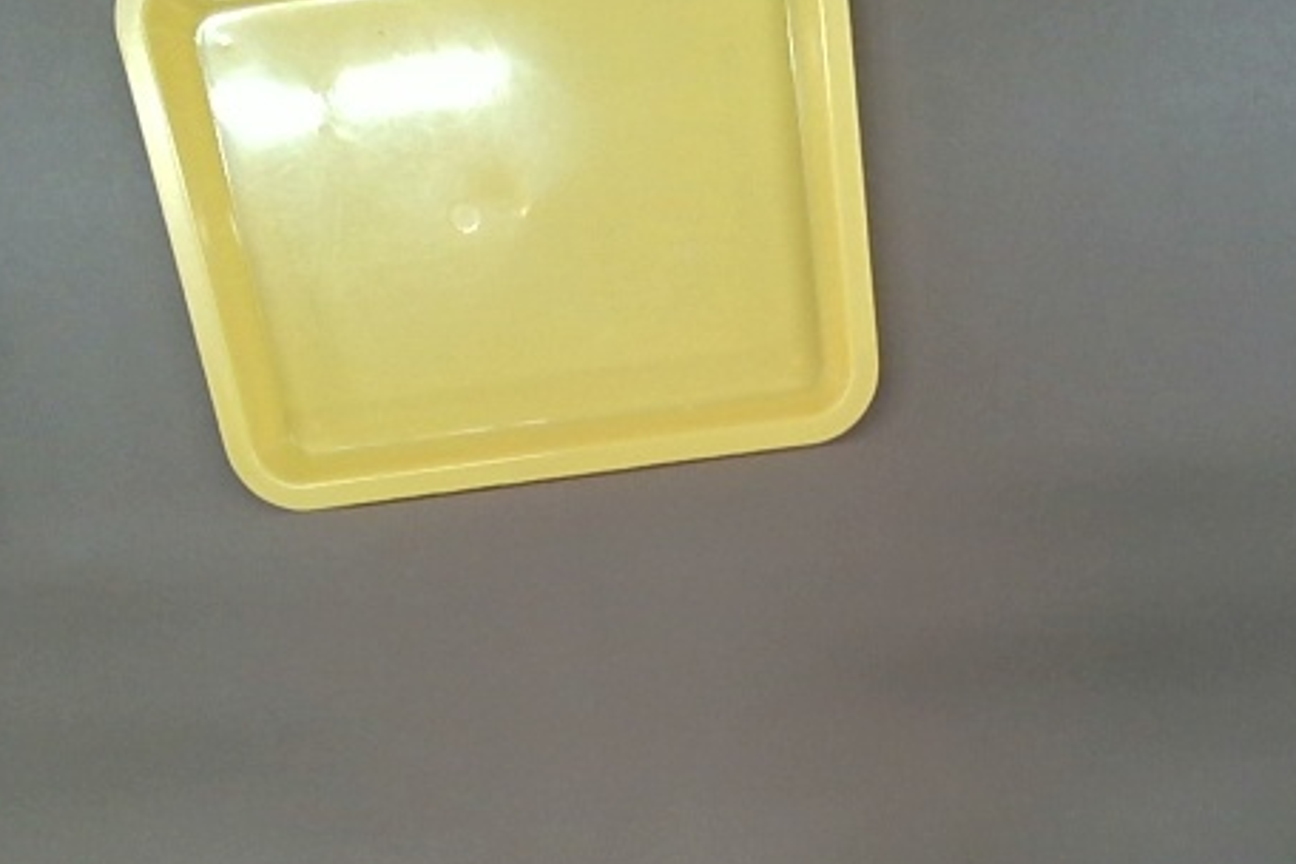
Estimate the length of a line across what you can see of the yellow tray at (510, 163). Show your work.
Real size: about 33.0 cm
Edge pixels: (172, 230), (857, 140)
Size in pixels = sqrt((857 - 172)^2 + (230 - 140)^2) = 691 px
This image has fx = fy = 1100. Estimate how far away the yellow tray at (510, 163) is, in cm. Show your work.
Distance from the camera = focal length * real size / size in pixels = 1100 * 33.0 / 691 = 52.5 cm
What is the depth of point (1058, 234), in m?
0.55
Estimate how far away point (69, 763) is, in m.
0.64
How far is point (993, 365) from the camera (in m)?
0.57
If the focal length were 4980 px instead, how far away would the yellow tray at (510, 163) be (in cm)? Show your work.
Distance from the camera = focal length * real size / size in pixels = 4980 * 33.0 / 691 = 237.8 cm
